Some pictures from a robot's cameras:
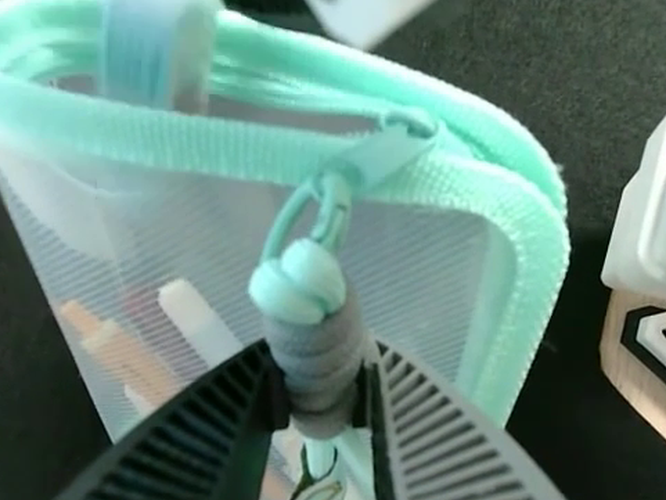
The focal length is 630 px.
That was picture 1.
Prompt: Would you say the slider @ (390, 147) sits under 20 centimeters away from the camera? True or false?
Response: True

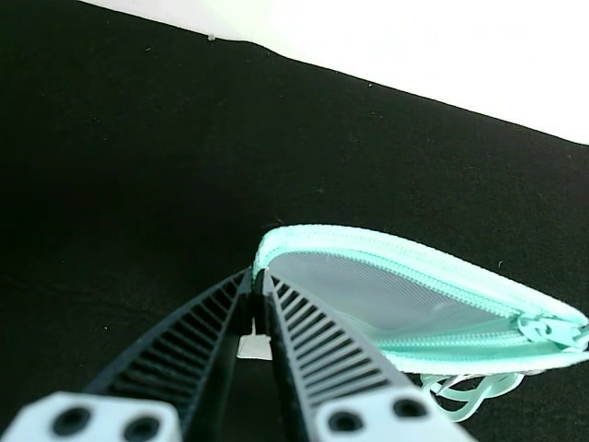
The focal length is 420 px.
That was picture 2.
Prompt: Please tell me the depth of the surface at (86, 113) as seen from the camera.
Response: About 31.4 centimeters.

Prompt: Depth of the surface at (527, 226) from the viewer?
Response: Around 34.7 centimeters.

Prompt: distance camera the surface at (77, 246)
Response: The camera is 28.7 centimeters from the surface at (77, 246).

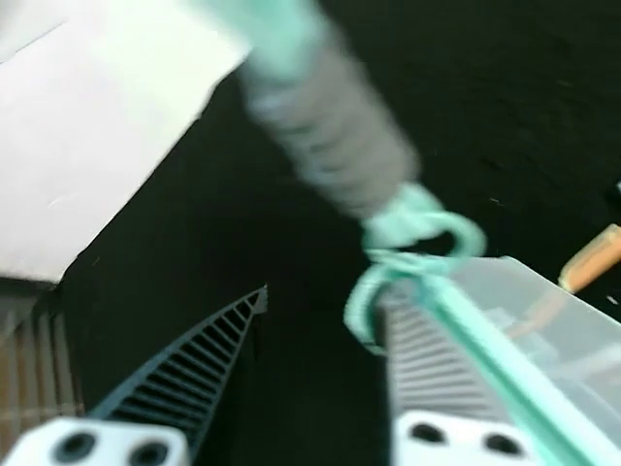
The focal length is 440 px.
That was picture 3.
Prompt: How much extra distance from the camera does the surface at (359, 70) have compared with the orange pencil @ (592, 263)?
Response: The gap is 8.1 centimeters.

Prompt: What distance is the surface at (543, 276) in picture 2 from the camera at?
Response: 33.8 centimeters, roughly.

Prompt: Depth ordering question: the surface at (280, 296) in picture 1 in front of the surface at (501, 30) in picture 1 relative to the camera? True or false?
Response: True

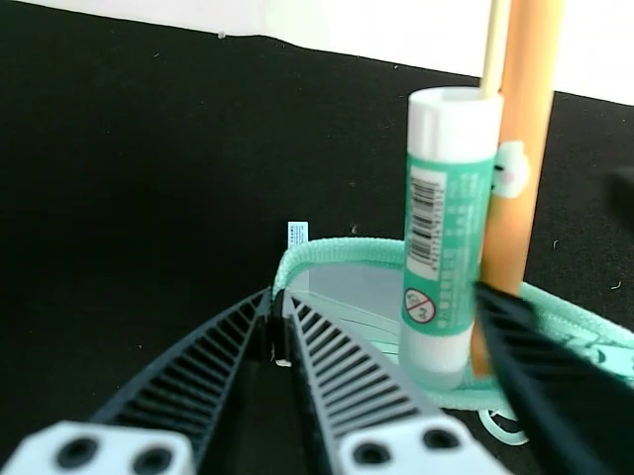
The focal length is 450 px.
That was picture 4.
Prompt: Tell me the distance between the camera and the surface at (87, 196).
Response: I'd estimate 30.5 centimeters.

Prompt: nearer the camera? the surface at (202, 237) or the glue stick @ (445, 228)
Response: Pretty sure it's the glue stick @ (445, 228).

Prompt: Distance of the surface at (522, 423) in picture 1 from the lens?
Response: Approximately 24.0 centimeters.

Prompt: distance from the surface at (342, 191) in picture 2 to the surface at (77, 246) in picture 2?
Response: Best guess: 19.6 centimeters.

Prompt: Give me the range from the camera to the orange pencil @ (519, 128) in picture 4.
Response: I'd say 12.5 centimeters.

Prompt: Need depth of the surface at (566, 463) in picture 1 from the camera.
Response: 23.6 centimeters or so.

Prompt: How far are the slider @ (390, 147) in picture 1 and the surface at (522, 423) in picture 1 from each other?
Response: Approximately 16.0 centimeters.

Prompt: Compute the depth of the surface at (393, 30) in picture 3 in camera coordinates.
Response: Maybe 33.2 centimeters.

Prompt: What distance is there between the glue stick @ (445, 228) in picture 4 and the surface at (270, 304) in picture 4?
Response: Best guess: 5.6 centimeters.

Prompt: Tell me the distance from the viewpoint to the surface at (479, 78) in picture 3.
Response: It's 30.0 centimeters away.

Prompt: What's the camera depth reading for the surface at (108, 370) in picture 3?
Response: 45.6 centimeters from the camera.

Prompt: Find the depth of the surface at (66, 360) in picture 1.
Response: I'd say 28.4 centimeters.

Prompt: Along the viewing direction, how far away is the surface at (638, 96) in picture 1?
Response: That's 23.8 centimeters.

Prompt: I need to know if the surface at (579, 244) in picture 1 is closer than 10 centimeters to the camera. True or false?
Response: False

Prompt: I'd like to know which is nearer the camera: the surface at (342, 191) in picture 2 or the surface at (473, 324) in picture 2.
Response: Going with the surface at (473, 324) in picture 2.

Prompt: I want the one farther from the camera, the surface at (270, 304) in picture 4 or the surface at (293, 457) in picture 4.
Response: The surface at (293, 457) in picture 4 is the more distant one.

